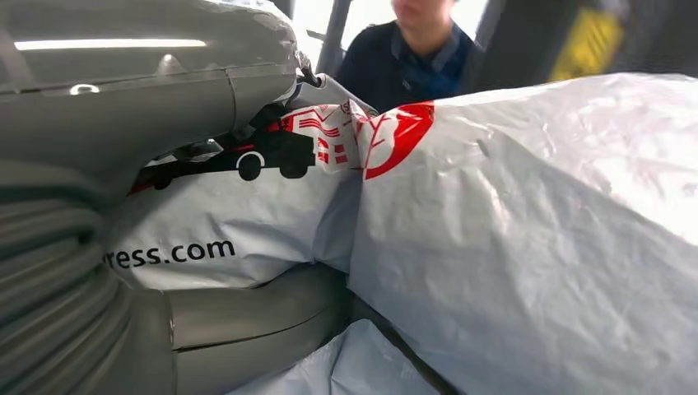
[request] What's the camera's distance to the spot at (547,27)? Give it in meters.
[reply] 0.262 m
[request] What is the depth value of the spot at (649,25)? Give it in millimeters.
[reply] 236 mm
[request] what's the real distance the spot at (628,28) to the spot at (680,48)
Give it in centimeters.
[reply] 3.3 cm
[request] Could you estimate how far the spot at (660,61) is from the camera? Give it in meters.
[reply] 0.237 m
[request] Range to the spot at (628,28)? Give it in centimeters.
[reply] 24.1 cm
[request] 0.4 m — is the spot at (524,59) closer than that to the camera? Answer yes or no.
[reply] yes
